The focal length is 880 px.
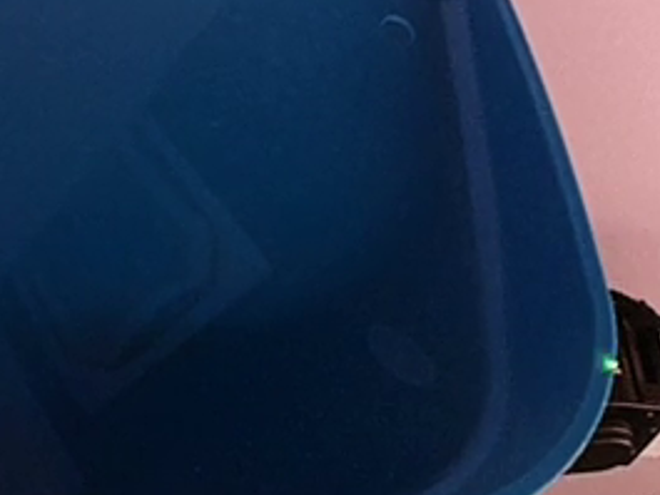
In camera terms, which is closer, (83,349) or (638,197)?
(83,349)

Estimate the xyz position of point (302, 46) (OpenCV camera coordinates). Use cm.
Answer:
(-0.4, -3.2, 13.7)

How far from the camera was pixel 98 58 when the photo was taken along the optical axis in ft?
0.41

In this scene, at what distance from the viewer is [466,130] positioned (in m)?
0.14

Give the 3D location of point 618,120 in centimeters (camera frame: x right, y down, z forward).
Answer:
(26.8, -11.4, 77.8)

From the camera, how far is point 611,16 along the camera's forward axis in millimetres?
761

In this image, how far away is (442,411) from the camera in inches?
4.68

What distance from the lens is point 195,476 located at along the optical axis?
10.8cm

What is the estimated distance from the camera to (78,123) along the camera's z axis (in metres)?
0.12

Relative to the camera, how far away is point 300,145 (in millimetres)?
130

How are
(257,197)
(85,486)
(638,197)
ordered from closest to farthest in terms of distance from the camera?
(85,486)
(257,197)
(638,197)

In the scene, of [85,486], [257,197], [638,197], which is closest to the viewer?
[85,486]

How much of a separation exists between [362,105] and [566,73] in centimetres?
70.5

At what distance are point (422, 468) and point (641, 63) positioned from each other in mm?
725

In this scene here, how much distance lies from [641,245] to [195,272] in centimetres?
74.1

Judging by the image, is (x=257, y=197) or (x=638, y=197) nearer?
(x=257, y=197)

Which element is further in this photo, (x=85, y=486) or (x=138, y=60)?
(x=138, y=60)

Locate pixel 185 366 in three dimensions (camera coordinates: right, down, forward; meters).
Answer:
(-0.019, 0.016, 0.114)

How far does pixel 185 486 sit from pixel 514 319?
0.166 ft

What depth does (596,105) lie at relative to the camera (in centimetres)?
78.5

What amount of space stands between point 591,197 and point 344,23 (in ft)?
2.32

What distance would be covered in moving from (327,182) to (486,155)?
0.03 meters

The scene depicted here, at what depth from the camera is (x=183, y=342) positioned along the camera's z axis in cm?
11.5
